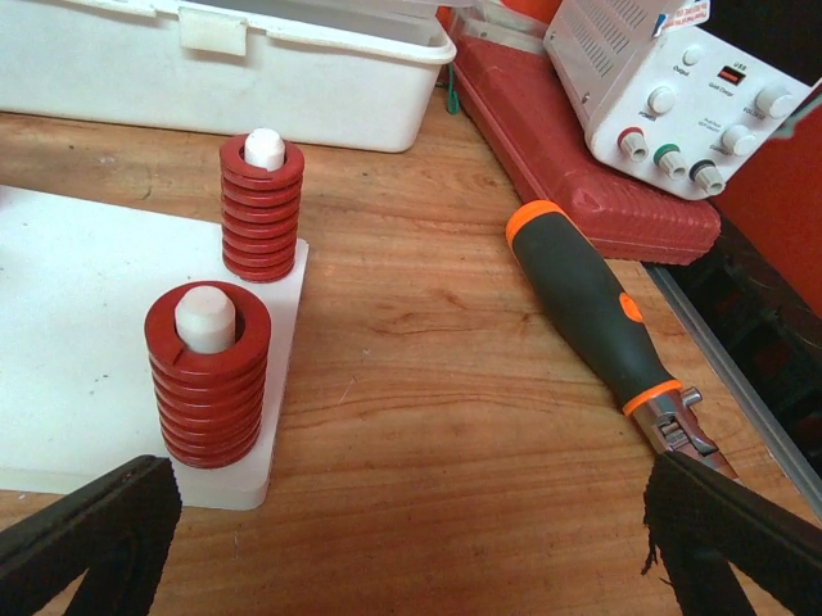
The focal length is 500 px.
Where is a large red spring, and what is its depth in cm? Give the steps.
Position in the image: (209, 394)
Edge pixels: (152, 374), (265, 374)
Span in pixels = 265 − 152 = 113 px
True span ≈ 2.7 cm
Depth = focal length × true span ÷ span in pixels = 500 × 2.7 ÷ 113 = 11.9 cm
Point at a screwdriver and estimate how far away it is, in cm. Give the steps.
Position in the image: (586, 304)
Edge pixels: (592, 370), (647, 331)
Span in pixels = √((647 − 592)² + (370 − 331)²) = 67 px
True span ≈ 3.0 cm
Depth = focal length × true span ÷ span in pixels = 500 × 3.0 ÷ 67 = 22.4 cm
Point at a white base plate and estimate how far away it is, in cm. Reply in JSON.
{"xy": [86, 266], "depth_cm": 19.0}
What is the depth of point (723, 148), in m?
0.278
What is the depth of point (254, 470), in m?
0.154
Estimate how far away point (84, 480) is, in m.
0.145
